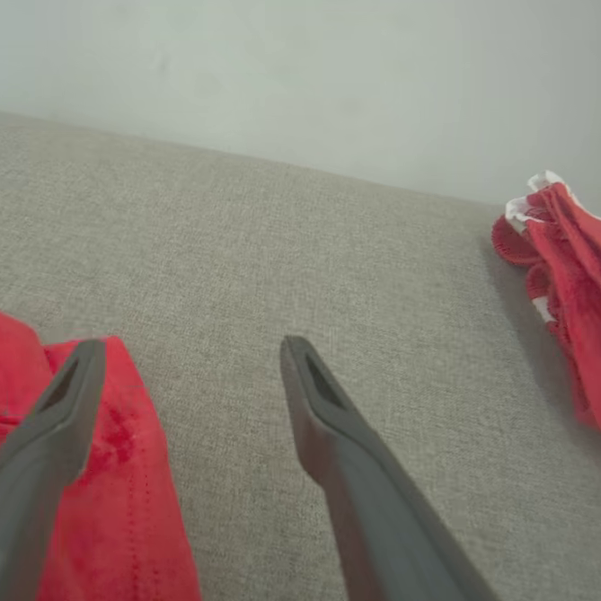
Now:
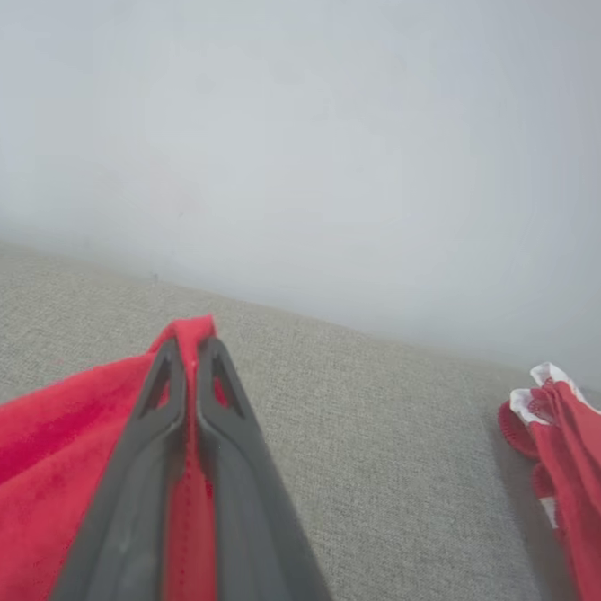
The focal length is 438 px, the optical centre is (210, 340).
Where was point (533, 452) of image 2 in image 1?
[527, 257]
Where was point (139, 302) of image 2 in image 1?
[122, 148]
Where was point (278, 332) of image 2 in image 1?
[270, 172]
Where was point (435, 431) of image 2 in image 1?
[430, 249]
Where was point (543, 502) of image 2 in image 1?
[536, 302]
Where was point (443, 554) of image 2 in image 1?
[438, 341]
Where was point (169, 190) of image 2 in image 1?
[146, 43]
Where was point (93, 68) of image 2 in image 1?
out of view
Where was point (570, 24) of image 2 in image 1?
out of view
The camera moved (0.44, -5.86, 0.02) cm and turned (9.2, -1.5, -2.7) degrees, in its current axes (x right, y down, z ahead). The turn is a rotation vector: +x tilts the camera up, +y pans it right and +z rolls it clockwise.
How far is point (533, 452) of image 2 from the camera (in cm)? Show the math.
Same point in image 1: (527, 257)
Lens distortion: small
With the camera's turn undone = (527, 257) rotated by (-9.2, 1.5, 2.7) degrees = (542, 343)
Parallax in y = 343 - 452 = -109 px
Pixels from centre = 343 - 340 = 3 px
Depth = (focal length · move down - pixels from centre · move ahead) / parallax = (438 · (-5.86) - 3 · 0.02) / (-109) = (-2566.68 - 0.06) / (-109) = -2566.74 / (-109) = 23.5 cm
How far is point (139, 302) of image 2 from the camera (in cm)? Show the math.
Same point in image 1: (122, 148)
Lens distortion: small
With the camera's turn undone = (122, 148) rotated by (-9.2, 1.5, 2.7) degrees = (145, 224)
Parallax in y = 224 - 302 = -78 px
Pixels from centre = 224 - 340 = -116 px
Depth = (focal length · move down - pixels from centre · move ahead) / parallax = (438 · (-5.86) - (-116) · 0.02) / (-78) = (-2566.68 - (-2.32)) / (-78) = -2564.36 / (-78) = 32.9 cm
